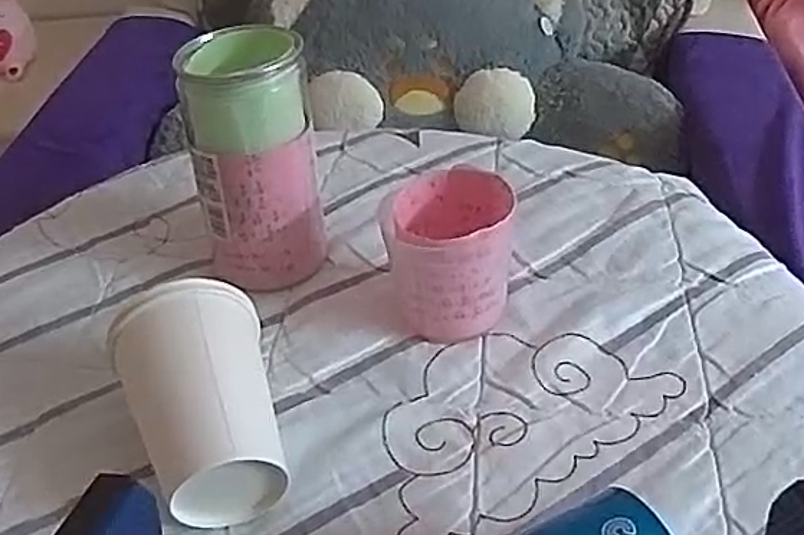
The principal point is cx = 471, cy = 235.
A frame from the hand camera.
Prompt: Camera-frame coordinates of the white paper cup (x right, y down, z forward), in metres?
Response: (-0.118, 0.038, 0.368)

